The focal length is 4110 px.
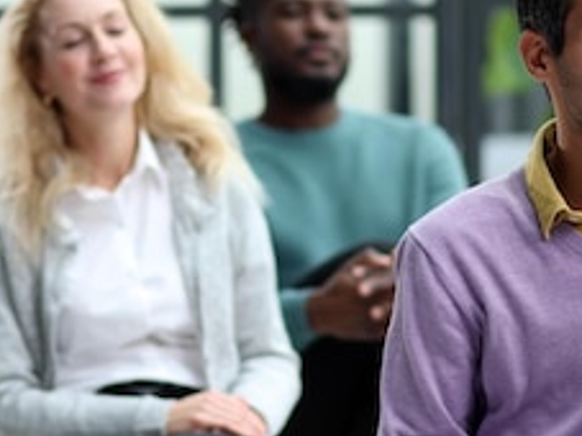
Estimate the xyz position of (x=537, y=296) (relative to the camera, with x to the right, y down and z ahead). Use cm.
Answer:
(24, 8, 400)

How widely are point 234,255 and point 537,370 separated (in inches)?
68.7

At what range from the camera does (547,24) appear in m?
4.06

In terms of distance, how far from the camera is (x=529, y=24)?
4.13 m

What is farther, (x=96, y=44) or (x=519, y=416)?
(x=96, y=44)

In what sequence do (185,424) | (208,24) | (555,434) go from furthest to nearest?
1. (208,24)
2. (185,424)
3. (555,434)

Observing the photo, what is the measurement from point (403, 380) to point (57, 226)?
67.6 inches

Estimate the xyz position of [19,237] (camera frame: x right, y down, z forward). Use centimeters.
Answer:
(-37, 3, 564)

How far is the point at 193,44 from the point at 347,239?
6.88 ft

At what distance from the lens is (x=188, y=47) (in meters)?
8.48

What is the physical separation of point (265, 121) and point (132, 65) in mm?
819

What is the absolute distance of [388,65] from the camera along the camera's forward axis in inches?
340

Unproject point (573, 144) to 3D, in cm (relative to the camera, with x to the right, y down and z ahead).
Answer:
(28, -7, 410)

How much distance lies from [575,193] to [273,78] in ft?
8.16

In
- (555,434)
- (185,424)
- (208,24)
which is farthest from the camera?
(208,24)

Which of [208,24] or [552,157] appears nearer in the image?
[552,157]

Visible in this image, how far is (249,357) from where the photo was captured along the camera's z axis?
5.66 m

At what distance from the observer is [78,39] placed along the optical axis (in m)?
5.82

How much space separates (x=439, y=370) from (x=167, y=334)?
1.70m

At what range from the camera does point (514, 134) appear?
29.1 feet

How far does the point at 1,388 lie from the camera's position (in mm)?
5488

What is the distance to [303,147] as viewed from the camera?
6.51 metres

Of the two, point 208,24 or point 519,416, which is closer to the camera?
point 519,416
